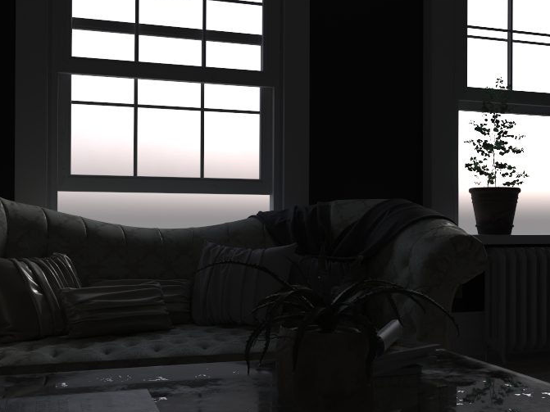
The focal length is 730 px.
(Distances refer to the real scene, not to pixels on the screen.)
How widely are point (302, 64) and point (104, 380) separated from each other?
3.32m

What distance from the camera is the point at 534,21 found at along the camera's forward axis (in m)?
5.52

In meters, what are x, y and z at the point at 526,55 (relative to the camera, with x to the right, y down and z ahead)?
(1.92, -1.15, 5.49)

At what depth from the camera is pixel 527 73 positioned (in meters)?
5.48

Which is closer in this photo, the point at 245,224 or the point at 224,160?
the point at 245,224

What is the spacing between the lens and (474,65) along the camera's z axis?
5.35 metres

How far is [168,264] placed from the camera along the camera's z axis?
4.06 meters

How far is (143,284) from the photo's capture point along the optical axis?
3.70 meters

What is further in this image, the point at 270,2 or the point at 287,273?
the point at 270,2

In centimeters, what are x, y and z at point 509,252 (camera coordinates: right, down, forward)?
(167, 33, 511)

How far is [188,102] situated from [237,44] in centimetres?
50

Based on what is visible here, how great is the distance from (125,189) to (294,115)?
47.8 inches

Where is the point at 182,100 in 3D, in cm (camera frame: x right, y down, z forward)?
(-60, -69, 478)

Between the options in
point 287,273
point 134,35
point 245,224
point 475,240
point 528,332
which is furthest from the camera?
point 528,332

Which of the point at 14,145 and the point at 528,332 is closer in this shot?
the point at 14,145

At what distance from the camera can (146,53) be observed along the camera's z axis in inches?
184

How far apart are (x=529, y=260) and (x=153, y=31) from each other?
3044mm

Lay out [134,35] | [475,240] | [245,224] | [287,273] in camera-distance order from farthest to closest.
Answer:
[134,35]
[245,224]
[287,273]
[475,240]

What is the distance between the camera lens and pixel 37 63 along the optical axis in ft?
14.5

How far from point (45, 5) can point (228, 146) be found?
4.57ft

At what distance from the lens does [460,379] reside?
6.42 ft

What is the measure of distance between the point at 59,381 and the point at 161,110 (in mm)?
2976

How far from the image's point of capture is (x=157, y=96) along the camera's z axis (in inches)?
186
